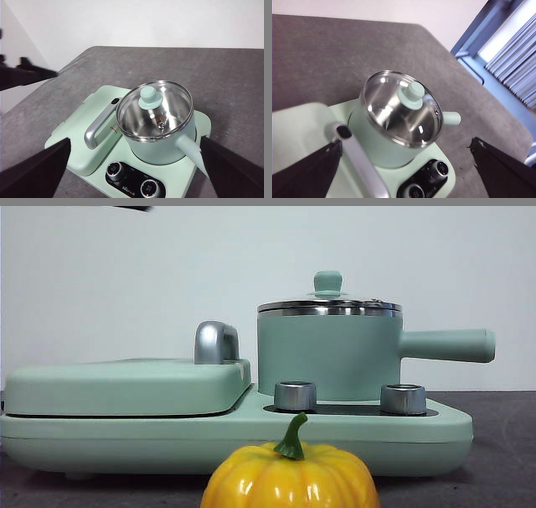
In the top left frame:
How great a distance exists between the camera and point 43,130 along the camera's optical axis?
647 millimetres

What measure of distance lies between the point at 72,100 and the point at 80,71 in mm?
214

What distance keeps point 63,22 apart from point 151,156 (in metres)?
1.03

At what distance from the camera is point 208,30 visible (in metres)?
0.69

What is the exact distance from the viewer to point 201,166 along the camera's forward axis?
291 millimetres

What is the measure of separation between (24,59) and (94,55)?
2.342 feet

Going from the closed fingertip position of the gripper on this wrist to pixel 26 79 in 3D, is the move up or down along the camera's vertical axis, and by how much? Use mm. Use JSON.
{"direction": "up", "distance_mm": 60}

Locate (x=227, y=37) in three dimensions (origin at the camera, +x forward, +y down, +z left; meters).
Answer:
(0.672, -0.220, -0.331)

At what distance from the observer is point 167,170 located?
0.36m

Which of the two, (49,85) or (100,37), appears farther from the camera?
(100,37)

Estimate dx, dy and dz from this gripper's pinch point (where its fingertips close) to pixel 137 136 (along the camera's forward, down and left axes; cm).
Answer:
(20.6, 3.8, -0.3)

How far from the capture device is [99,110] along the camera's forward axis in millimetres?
496

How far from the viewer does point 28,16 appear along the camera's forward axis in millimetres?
1250

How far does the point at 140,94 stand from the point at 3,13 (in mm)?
1377

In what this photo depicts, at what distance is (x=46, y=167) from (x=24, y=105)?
84.2 cm

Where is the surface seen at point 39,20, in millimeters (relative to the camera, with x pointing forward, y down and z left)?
(1219, -507, 626)

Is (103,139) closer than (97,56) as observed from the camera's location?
Yes

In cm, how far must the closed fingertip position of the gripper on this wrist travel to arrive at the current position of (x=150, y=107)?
22.9

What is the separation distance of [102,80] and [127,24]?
30.0cm

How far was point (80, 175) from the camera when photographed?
0.40 metres

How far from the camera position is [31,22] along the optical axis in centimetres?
128.8

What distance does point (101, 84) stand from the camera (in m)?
0.77

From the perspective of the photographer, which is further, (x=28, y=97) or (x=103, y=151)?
(x=28, y=97)

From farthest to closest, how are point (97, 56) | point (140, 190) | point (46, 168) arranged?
point (97, 56) > point (140, 190) > point (46, 168)

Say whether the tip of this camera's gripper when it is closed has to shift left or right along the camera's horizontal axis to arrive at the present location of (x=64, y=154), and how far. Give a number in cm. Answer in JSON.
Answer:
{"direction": "left", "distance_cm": 4.4}

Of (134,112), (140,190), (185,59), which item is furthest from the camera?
(185,59)

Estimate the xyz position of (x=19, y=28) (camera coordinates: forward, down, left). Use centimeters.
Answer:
(133.8, -50.1, 83.3)
